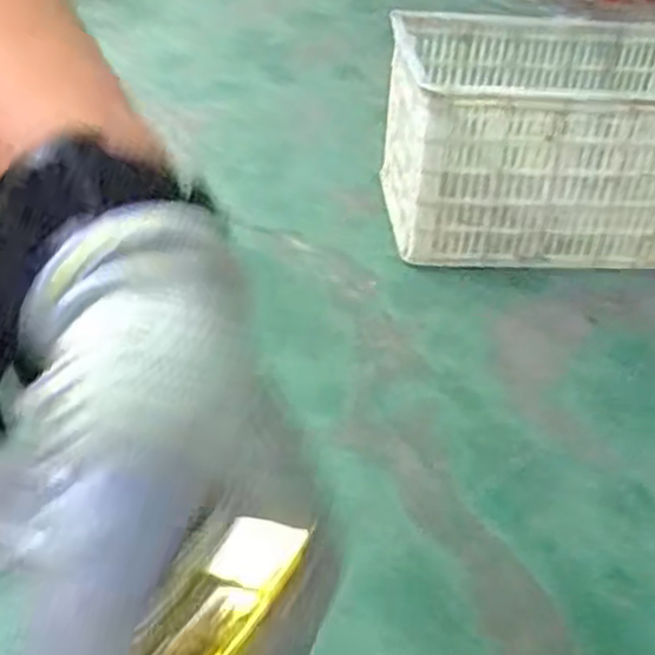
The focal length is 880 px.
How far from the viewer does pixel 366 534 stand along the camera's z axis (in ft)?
2.720

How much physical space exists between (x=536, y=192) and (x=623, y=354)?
0.776 ft

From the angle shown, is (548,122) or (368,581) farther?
(548,122)

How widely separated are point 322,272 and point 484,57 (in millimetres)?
374

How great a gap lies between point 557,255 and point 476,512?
44.9cm

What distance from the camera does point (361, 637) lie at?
30.41 inches

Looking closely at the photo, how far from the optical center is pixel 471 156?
109.7 cm

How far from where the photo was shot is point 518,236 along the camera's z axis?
45.55 inches

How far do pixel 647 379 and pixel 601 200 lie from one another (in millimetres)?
256

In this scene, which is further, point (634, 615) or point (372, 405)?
point (372, 405)

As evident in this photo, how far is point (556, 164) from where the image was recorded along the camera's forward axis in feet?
3.604

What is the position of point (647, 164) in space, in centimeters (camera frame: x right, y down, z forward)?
(40.5, -20.6, 109.7)

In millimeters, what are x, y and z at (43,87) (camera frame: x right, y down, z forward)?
(-78, -66, 244)

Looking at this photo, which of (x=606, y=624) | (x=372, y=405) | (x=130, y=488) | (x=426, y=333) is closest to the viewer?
(x=130, y=488)

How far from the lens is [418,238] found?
1.168 meters

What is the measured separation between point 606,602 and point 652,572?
0.060 m

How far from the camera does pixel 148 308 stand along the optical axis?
207 millimetres

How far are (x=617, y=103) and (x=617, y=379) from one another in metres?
0.336

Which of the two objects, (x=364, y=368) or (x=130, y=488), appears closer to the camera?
(x=130, y=488)

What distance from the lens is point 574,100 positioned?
104.2 cm

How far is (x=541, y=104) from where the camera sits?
104.5 cm

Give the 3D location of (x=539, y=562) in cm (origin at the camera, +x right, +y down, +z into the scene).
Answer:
(20.0, 22.1, 81.5)

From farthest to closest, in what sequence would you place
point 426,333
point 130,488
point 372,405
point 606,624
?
1. point 426,333
2. point 372,405
3. point 606,624
4. point 130,488
